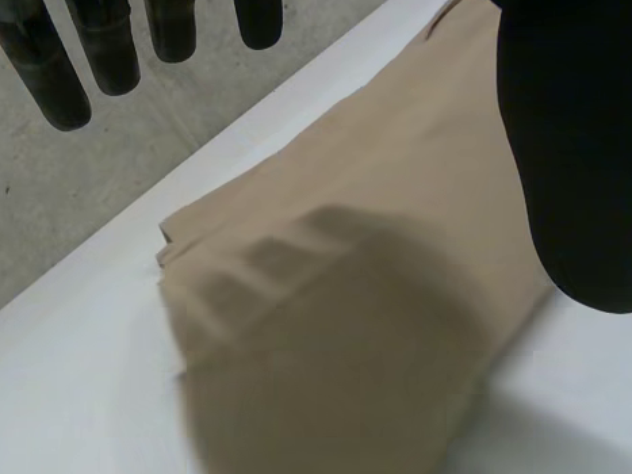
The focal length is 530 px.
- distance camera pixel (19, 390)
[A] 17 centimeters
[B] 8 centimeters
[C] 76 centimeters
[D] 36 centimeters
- D
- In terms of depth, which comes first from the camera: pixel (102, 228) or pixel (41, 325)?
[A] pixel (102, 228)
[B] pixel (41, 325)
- B
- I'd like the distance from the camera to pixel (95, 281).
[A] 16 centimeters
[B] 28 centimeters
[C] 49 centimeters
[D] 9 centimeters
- C
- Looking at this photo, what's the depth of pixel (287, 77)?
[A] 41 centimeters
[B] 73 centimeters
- B
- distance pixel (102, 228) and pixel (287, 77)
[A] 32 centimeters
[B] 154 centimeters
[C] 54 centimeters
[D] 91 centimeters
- A
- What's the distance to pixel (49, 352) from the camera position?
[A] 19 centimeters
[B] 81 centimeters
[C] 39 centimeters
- C
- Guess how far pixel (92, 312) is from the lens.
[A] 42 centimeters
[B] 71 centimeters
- A
